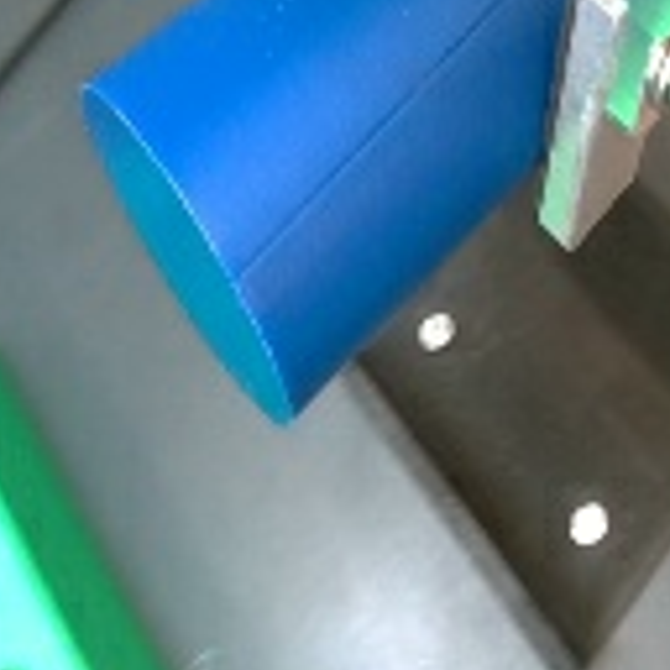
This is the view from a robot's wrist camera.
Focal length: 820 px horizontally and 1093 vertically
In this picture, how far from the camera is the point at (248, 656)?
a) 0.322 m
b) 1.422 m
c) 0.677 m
a
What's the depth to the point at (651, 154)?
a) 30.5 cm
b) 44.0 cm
a
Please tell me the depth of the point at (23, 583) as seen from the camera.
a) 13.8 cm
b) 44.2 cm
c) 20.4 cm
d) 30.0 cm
d
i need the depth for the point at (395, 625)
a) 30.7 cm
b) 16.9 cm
a
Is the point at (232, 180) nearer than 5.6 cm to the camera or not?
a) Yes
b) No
b
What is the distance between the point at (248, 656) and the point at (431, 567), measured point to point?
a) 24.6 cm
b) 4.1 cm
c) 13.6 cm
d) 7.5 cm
d
